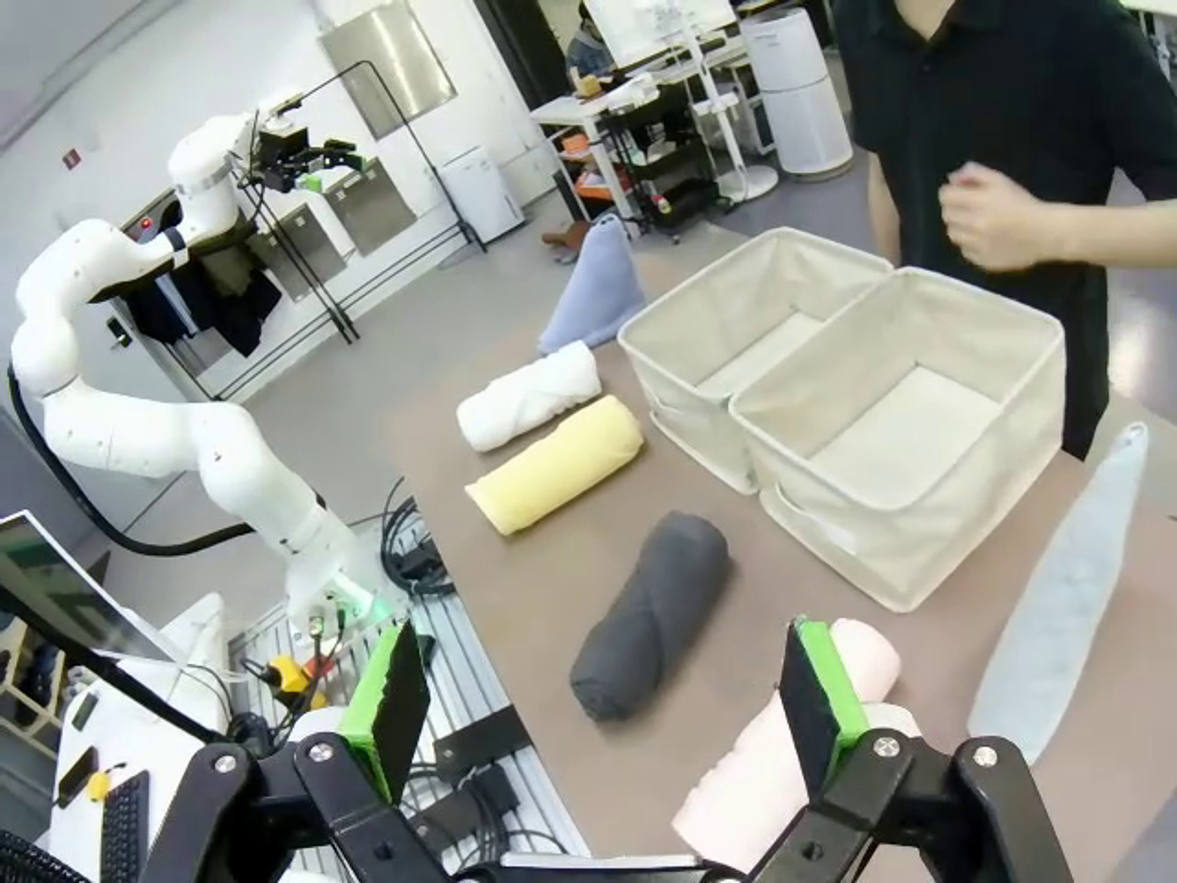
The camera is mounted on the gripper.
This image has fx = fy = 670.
> Estimate the camera-relative 3D coordinates of the dark grey roll. Units: inches. Axes: x right, y down, z forward.
2.4, 5.4, 22.7
